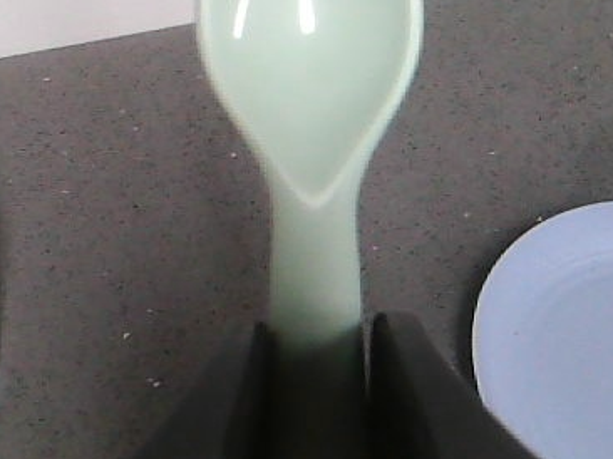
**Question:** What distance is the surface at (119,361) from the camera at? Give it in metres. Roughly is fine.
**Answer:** 0.49 m

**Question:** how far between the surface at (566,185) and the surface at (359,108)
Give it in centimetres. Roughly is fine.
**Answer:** 46 cm

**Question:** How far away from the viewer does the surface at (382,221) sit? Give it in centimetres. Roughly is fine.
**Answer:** 54 cm

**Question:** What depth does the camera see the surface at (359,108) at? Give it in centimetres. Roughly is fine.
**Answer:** 13 cm

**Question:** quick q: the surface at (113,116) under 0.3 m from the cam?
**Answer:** No

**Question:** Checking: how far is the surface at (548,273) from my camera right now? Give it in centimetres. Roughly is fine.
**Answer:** 49 cm

